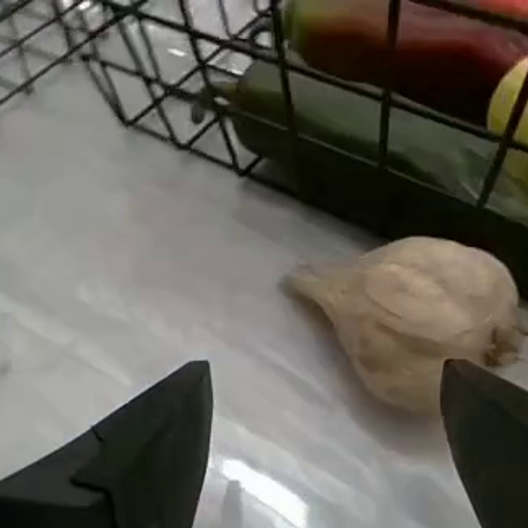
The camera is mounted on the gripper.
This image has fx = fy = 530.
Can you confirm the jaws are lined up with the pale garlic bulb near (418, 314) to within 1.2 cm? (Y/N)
N.
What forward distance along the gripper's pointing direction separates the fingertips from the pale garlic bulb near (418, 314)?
Approx. 33 mm.
